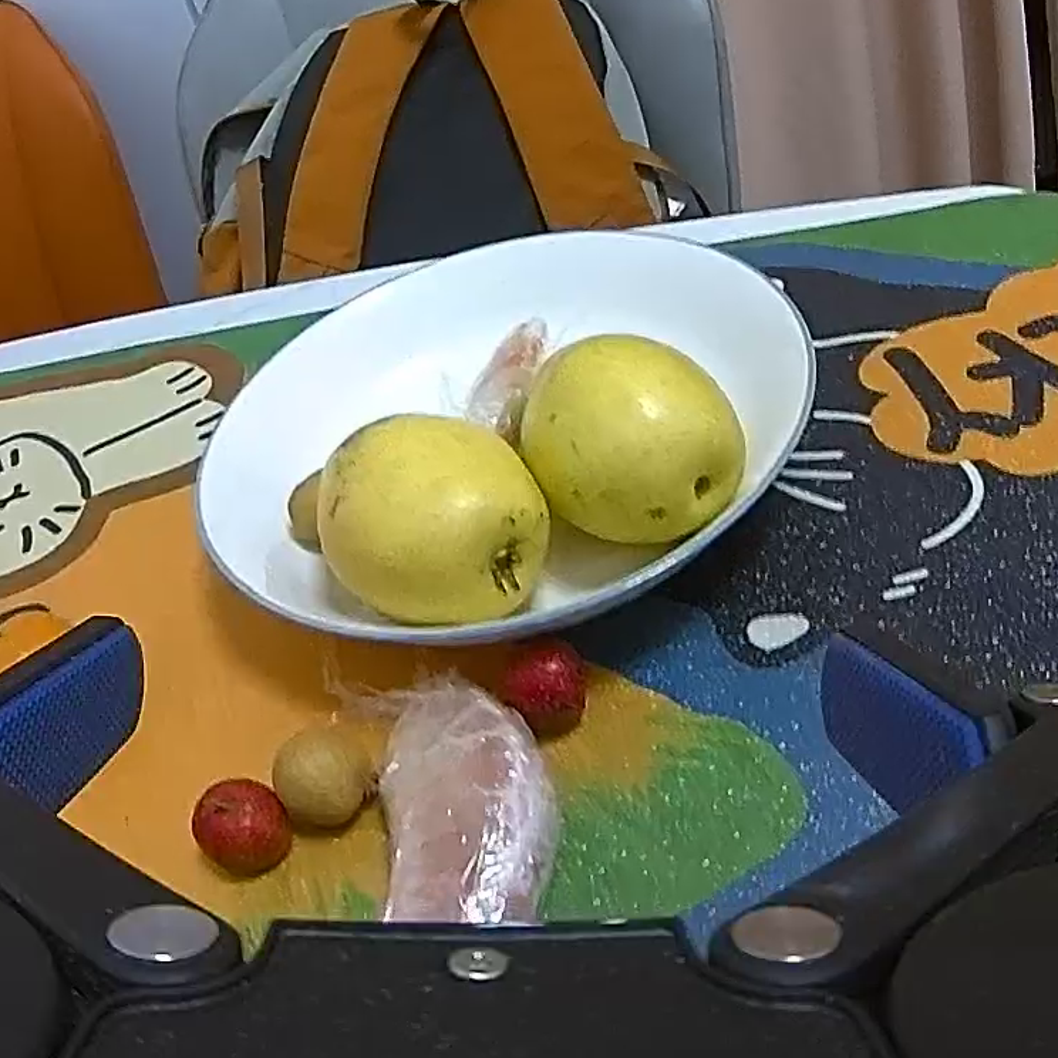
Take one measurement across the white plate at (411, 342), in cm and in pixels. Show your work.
Physical size ≈ 19.9 cm
Edges: (215, 563), (800, 319)
Apparent size = √((800 - 215)² + (563 - 319)²) = 634 px
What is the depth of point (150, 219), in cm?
114.7
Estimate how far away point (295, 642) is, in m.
0.331
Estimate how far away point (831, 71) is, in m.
1.451
